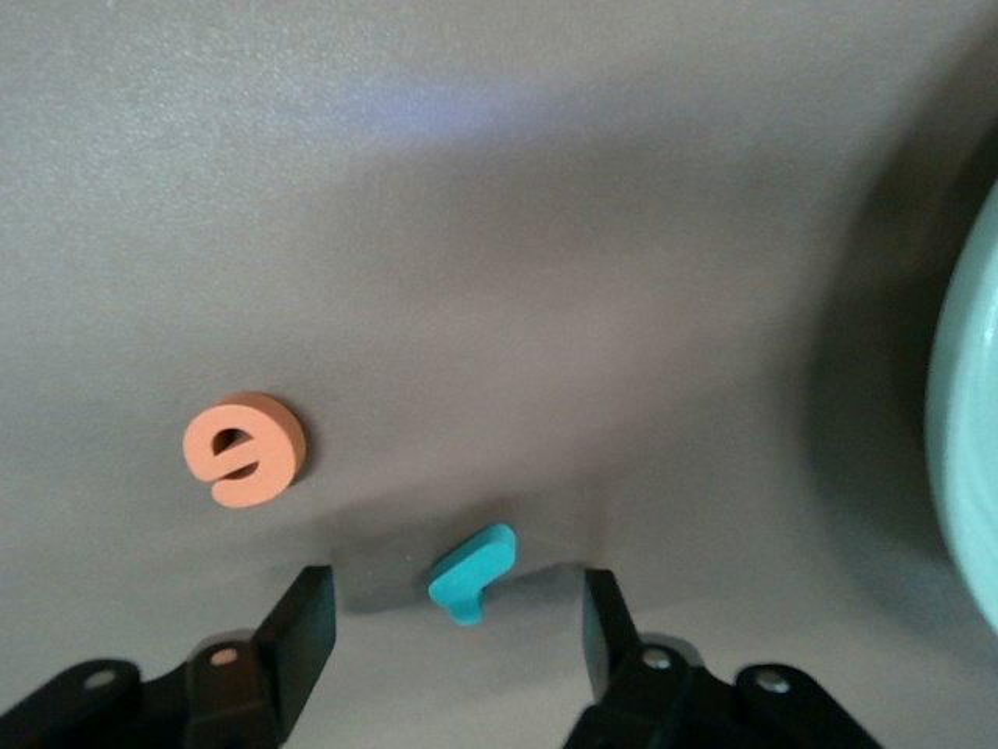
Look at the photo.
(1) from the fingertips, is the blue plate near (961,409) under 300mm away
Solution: yep
